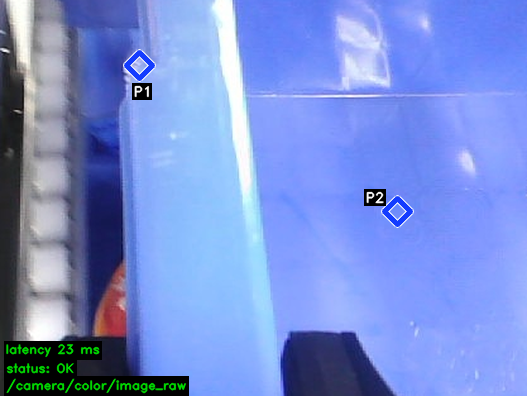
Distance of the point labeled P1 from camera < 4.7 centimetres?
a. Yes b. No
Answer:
b
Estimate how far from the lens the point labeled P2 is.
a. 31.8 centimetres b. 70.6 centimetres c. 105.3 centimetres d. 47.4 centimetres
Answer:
a
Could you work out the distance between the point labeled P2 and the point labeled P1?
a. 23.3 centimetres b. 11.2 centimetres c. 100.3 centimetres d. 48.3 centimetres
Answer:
a
